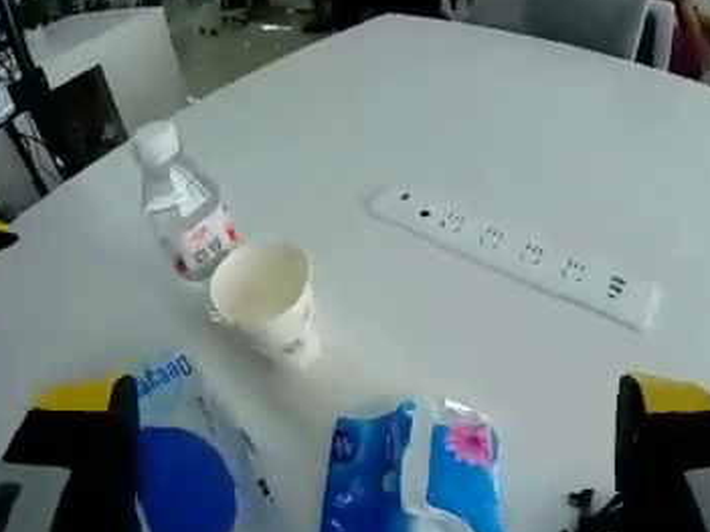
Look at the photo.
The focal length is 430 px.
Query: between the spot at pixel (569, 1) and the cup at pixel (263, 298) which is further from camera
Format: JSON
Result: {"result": "spot at pixel (569, 1)"}
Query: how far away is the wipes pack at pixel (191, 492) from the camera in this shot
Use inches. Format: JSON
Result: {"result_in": 10.2}
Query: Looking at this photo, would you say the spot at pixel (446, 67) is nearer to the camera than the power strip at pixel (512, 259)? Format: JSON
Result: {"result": false}
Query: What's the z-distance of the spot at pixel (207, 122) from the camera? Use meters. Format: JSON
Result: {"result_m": 0.641}
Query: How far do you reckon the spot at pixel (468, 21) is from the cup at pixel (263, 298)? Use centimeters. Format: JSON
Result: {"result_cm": 99.3}
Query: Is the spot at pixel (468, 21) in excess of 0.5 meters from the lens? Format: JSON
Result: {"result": true}
